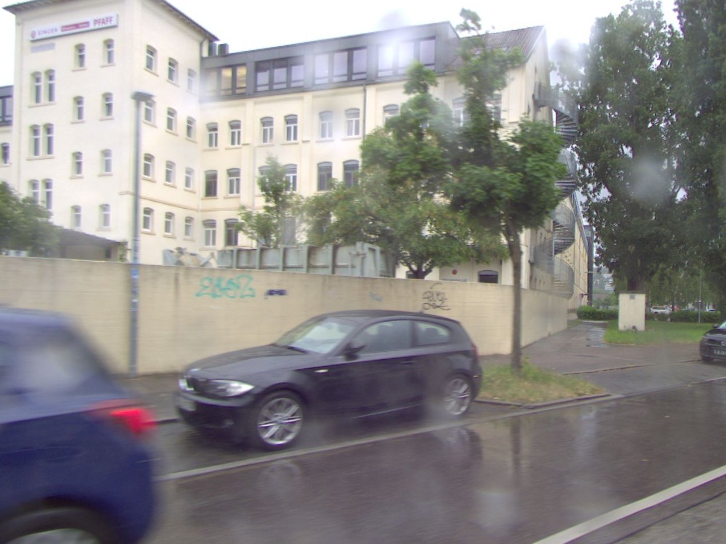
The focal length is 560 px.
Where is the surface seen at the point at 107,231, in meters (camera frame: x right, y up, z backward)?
(-17.20, 2.62, -39.98)

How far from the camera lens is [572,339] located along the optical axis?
19.4m

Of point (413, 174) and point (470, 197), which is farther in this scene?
point (413, 174)

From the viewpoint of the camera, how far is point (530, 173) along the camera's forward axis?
9.52 m

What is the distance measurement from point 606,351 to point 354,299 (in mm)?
7995

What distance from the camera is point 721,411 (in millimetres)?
14700

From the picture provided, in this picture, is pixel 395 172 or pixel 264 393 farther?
pixel 395 172

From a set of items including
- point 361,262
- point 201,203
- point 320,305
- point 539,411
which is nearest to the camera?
point 539,411

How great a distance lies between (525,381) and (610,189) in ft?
124

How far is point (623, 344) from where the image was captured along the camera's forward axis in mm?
18228

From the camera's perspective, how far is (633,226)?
40543mm

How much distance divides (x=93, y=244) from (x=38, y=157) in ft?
26.6

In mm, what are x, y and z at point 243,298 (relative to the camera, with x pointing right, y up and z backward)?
(-2297, -504, -11186)

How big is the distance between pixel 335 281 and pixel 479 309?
15.0 feet

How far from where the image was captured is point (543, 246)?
136 feet

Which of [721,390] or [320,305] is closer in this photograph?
[320,305]

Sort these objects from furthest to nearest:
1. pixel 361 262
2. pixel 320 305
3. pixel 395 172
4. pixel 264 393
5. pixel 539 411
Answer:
pixel 361 262, pixel 320 305, pixel 395 172, pixel 539 411, pixel 264 393

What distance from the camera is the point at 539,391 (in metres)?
8.96

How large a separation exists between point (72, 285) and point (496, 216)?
24.0 ft

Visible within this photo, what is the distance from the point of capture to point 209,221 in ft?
160

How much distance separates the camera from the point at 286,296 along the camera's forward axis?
1169 centimetres

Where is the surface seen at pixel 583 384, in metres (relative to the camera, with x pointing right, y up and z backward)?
(3.97, -1.94, -9.74)

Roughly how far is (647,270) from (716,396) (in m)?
36.5
